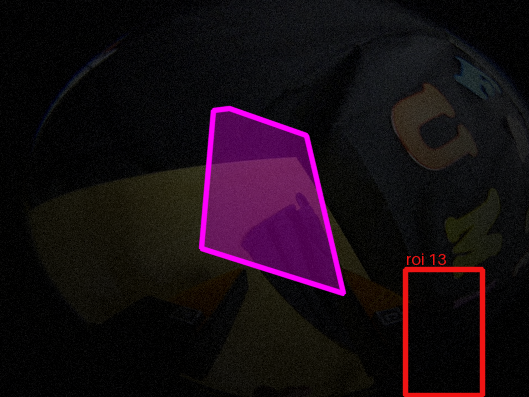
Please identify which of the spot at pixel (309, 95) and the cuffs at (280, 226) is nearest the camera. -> the cuffs at (280, 226)
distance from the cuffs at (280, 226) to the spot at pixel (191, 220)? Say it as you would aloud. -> fifteen centimetres
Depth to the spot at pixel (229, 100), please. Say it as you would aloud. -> forty-nine centimetres
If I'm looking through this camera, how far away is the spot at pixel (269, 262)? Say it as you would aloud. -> twenty-four centimetres
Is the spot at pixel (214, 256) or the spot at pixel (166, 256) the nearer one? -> the spot at pixel (166, 256)
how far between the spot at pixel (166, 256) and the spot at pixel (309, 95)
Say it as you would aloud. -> sixty-two centimetres
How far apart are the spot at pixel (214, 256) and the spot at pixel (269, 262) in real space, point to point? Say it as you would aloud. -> nine centimetres
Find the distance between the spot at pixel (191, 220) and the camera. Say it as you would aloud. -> twenty centimetres
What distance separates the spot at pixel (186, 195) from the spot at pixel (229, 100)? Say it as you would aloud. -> forty-five centimetres
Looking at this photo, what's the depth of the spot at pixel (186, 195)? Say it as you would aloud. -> twenty-one centimetres
